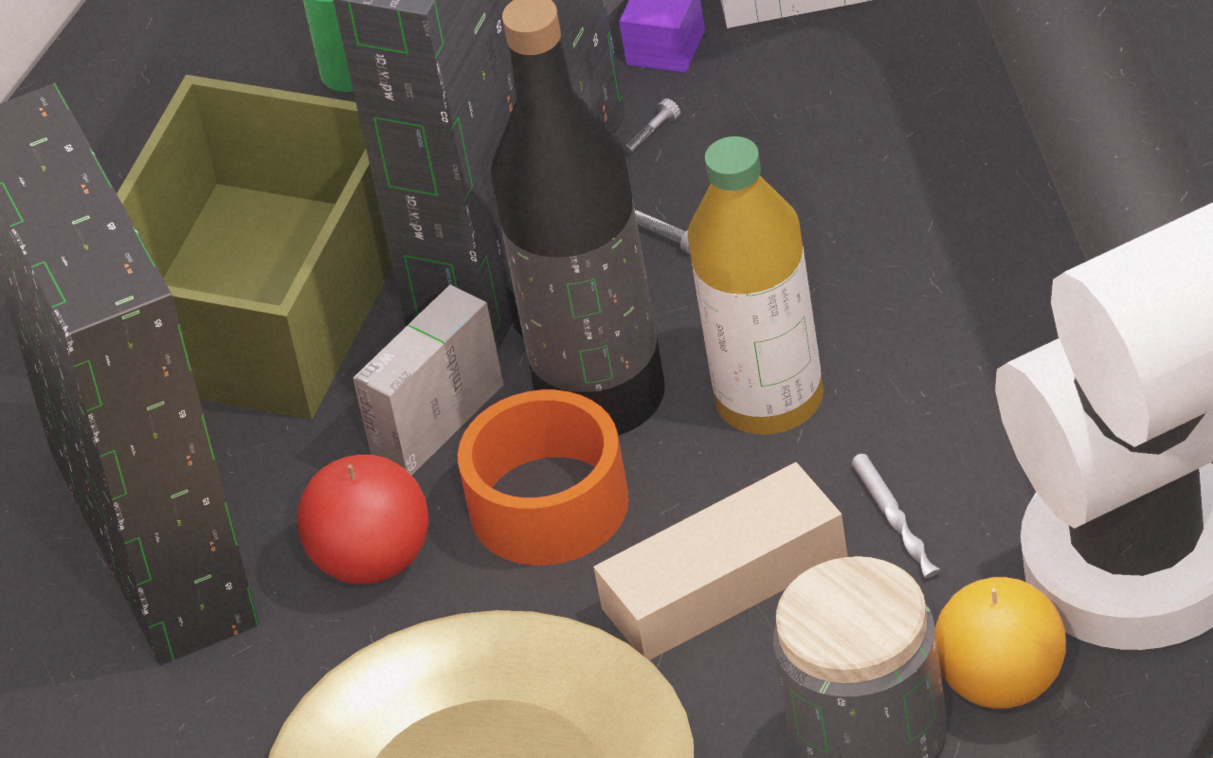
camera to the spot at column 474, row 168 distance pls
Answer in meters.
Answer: approximately 3.18 metres
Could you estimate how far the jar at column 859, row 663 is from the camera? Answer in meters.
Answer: approximately 2.93 metres
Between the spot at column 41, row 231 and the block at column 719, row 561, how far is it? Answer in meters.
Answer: approximately 0.42 metres
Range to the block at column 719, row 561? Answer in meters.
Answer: approximately 3.08 metres
